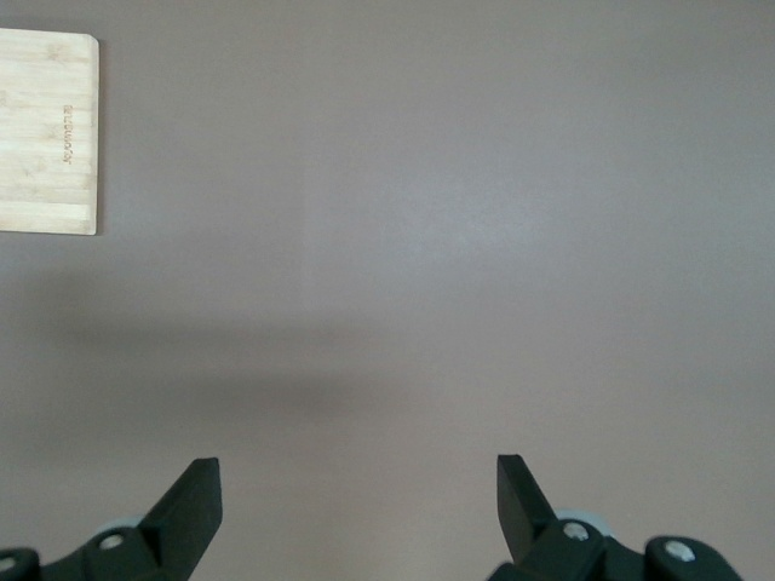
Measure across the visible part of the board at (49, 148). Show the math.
Actual size ≈ 23.9 cm
Opposite edges: (49, 32), (49, 231)
Size in pixels = 231 - 32 = 199 px
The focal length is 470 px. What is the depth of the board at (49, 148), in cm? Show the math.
Distance from the camera = focal length · actual size / size in pixels = 470 · 23.9 / 199 = 56.4 cm
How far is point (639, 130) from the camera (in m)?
0.59
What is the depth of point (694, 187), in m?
0.59
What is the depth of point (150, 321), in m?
0.60
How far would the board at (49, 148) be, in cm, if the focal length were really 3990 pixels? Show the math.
Distance from the camera = focal length · actual size / size in pixels = 3990 · 23.9 / 199 = 479.2 cm
